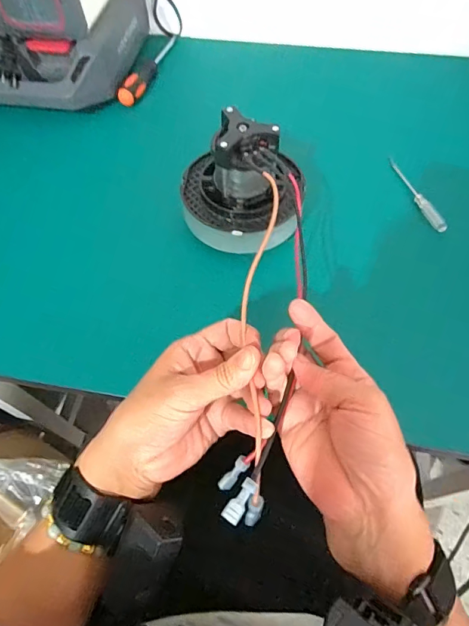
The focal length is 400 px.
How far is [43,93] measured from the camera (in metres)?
0.531

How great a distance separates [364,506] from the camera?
21.8 centimetres

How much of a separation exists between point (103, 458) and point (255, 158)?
26.6 centimetres

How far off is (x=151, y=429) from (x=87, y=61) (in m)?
0.483

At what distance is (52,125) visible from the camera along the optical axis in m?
0.582

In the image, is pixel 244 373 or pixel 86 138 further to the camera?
pixel 86 138

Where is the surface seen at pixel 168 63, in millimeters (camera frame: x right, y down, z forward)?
(-98, -371, 602)

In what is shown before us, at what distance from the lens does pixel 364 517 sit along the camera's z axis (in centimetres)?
21.8

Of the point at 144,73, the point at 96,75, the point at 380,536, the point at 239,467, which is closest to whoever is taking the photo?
the point at 380,536

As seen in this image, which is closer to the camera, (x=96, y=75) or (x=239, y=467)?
(x=239, y=467)

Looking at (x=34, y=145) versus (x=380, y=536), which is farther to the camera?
(x=34, y=145)

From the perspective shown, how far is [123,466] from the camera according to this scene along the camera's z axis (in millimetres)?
254

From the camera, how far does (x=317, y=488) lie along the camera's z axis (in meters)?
0.229

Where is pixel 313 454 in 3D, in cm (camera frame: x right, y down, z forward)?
(4.6, 8.3, 23.6)

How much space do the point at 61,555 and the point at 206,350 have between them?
0.163 m

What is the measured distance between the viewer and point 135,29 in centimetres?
58.6

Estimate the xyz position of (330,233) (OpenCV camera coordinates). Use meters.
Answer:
(0.105, -0.087, 0.442)

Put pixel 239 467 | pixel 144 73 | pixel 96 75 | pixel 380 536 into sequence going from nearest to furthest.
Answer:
pixel 380 536
pixel 239 467
pixel 96 75
pixel 144 73

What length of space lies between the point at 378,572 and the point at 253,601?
0.362ft

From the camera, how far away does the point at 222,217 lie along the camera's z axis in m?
0.400

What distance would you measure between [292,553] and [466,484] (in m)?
0.493

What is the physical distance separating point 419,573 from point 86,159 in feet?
2.152

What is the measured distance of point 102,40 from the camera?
0.510 m
